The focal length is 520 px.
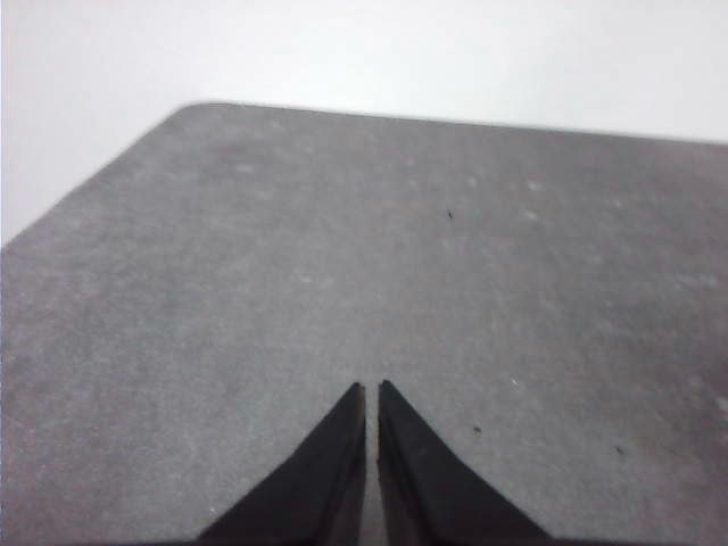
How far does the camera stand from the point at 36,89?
70.9cm

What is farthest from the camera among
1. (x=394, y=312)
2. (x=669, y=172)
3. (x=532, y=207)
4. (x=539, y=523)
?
(x=669, y=172)

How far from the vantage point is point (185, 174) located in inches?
20.39

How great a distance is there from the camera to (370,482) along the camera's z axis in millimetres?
247

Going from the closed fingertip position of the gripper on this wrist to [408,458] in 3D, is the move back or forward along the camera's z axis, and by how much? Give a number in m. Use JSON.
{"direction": "back", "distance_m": 0.037}

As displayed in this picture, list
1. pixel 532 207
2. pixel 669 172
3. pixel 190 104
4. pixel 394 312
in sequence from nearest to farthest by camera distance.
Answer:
pixel 394 312, pixel 532 207, pixel 669 172, pixel 190 104

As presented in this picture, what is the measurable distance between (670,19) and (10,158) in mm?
915

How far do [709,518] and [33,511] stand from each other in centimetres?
30.3

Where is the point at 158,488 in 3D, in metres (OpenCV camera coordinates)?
(-0.098, 0.098, 0.237)

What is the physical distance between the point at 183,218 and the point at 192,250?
54 mm

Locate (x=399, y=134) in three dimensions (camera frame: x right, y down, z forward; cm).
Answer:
(3.4, -17.6, 65.5)

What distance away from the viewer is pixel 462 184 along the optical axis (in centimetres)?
54.1

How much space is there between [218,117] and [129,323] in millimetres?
411

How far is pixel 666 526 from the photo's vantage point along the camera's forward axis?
9.23 inches

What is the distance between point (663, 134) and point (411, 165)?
0.38 metres

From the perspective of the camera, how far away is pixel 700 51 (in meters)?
0.64

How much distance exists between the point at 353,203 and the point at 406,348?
20.5cm

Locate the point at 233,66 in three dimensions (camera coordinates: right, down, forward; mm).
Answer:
(-183, -274, 685)

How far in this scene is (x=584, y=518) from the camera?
0.774 ft

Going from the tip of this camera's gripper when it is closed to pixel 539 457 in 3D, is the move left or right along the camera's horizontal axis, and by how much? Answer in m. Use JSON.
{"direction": "right", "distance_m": 0.083}

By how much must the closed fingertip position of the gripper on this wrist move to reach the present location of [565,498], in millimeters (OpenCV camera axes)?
(89, 76, 120)

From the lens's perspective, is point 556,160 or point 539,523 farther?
point 556,160

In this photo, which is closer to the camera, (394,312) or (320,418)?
(320,418)

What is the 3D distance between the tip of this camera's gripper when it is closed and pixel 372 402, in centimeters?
16.9

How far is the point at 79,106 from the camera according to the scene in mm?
721

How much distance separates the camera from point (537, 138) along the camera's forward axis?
0.68 metres

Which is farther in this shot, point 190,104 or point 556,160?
point 190,104
